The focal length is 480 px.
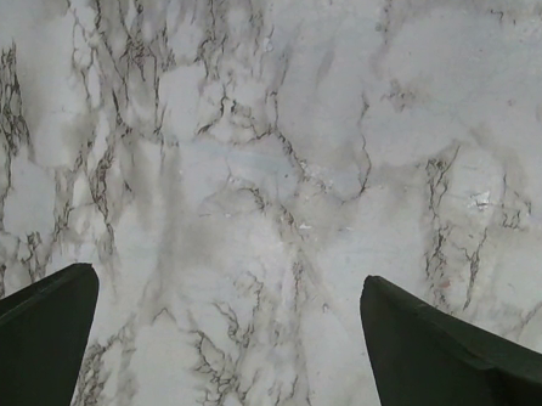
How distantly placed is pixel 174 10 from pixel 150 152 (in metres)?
0.082

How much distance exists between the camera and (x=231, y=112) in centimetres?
27.3

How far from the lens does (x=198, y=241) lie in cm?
29.4

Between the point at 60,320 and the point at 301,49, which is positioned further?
the point at 301,49

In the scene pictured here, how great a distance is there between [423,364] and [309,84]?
19.3 centimetres

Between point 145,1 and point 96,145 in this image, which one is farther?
point 96,145

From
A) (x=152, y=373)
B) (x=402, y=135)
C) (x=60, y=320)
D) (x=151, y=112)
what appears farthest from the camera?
(x=152, y=373)

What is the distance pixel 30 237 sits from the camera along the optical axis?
0.318m

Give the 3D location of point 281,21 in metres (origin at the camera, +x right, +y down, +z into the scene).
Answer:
(0.005, -0.096, 0.258)

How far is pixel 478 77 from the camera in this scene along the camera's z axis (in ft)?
0.805

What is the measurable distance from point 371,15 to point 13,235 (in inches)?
10.59

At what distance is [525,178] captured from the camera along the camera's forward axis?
0.251 meters

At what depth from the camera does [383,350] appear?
0.404 feet

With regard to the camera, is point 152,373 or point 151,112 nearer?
point 151,112

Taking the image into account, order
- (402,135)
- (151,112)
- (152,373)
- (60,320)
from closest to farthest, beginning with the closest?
(60,320), (402,135), (151,112), (152,373)

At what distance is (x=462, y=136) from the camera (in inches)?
9.94

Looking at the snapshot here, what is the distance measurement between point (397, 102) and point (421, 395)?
18.6 centimetres

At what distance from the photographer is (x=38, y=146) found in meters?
0.303

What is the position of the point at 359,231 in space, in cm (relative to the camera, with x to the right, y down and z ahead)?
(4.9, 1.6, 27.3)

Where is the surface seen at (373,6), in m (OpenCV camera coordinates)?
(0.051, -0.099, 0.248)

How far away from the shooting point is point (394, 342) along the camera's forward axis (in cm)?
11.4

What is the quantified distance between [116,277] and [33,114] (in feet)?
0.389

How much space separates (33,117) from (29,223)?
0.072 m
